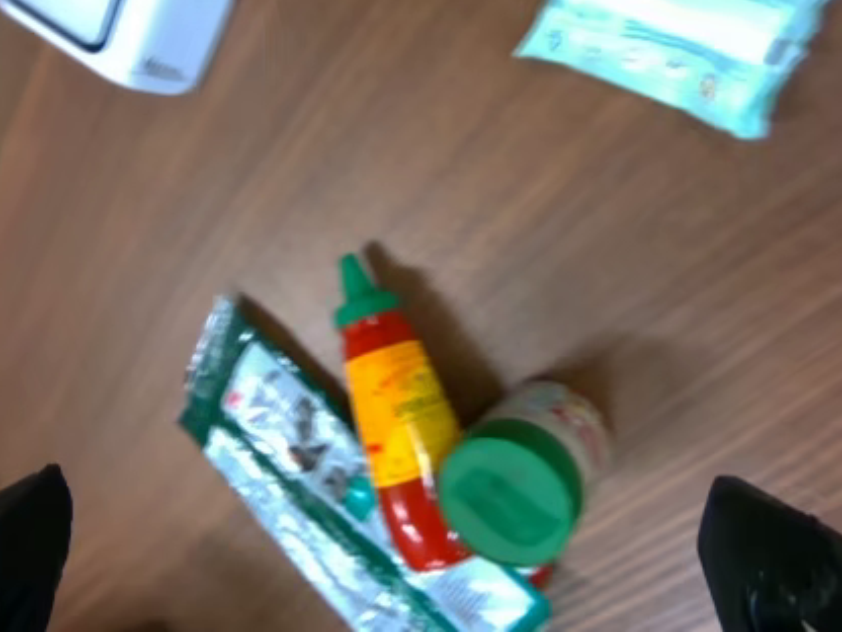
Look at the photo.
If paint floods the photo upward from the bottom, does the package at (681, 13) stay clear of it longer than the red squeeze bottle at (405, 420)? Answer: yes
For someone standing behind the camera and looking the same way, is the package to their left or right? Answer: right
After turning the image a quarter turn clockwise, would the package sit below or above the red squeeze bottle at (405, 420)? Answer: below
